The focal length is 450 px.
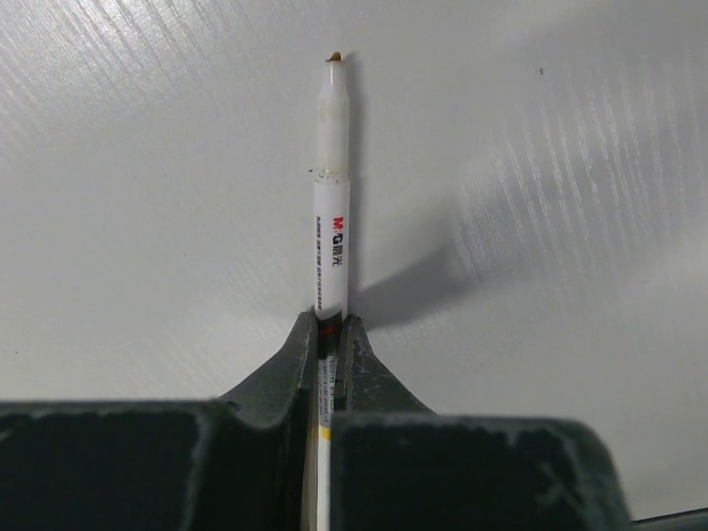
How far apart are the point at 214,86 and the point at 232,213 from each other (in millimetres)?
35

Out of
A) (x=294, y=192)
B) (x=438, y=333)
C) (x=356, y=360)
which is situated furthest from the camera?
(x=438, y=333)

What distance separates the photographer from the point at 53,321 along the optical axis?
158mm

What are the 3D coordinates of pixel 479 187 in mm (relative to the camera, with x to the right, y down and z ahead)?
(34, -21, 122)

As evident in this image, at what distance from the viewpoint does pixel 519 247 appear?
0.426ft

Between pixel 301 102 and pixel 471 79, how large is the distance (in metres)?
0.04

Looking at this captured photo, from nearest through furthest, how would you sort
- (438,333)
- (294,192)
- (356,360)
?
(356,360)
(294,192)
(438,333)

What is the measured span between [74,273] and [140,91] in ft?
0.22

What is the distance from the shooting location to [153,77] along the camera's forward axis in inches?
4.51

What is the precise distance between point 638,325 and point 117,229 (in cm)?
16.5

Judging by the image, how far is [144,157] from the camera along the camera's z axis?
12.5cm

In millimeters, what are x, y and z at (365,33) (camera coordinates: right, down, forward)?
(3, -55, 106)

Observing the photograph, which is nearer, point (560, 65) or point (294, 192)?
point (560, 65)

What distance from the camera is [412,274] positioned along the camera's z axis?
0.14m

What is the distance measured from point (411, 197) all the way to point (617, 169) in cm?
5.4

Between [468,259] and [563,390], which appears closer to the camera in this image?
[468,259]

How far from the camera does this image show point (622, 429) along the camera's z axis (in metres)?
0.16

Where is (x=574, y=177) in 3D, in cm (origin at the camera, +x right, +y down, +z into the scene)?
(5.8, -2.3, 11.9)

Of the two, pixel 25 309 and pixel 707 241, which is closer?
pixel 707 241

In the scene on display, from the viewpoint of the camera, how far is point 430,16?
0.10 meters

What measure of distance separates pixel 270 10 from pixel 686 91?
0.332 ft

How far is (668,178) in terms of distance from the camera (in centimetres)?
11.7

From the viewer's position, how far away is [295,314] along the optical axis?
14.8cm
